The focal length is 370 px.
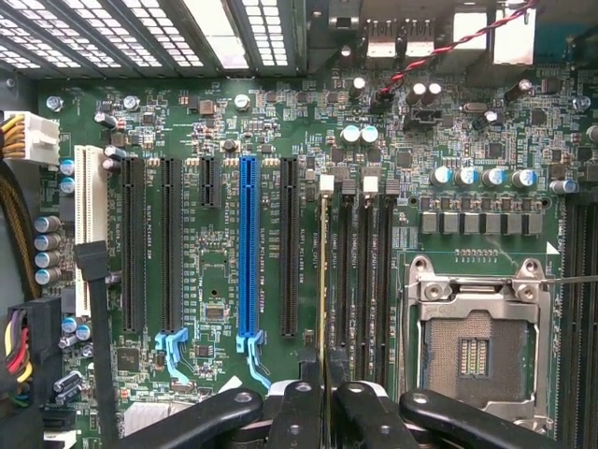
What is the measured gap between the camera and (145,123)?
0.191 meters

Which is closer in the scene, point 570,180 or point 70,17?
point 70,17

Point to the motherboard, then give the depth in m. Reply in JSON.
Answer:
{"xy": [216, 122], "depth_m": 0.191}

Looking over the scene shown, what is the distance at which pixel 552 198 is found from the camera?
185mm

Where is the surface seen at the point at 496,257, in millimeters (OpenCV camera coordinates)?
(101, 15, 186)

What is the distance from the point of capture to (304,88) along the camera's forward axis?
0.618 ft

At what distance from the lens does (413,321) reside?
0.616ft

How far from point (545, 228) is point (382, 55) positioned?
11.9 cm

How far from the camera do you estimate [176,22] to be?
0.137 meters

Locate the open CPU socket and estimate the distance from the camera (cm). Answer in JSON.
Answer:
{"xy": [472, 351], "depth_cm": 18.6}

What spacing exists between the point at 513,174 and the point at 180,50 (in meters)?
0.170

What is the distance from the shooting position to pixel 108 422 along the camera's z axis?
195mm

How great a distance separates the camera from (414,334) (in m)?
0.188

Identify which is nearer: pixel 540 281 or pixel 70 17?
pixel 70 17

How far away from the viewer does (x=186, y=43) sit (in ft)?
0.506

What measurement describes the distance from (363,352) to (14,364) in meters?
0.156

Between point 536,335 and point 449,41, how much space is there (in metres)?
0.149

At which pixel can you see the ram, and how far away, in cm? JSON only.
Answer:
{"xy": [323, 280], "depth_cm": 18.4}

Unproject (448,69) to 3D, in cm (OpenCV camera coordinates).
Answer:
(7.4, -7.8, 18.0)

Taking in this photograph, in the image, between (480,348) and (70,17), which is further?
(480,348)
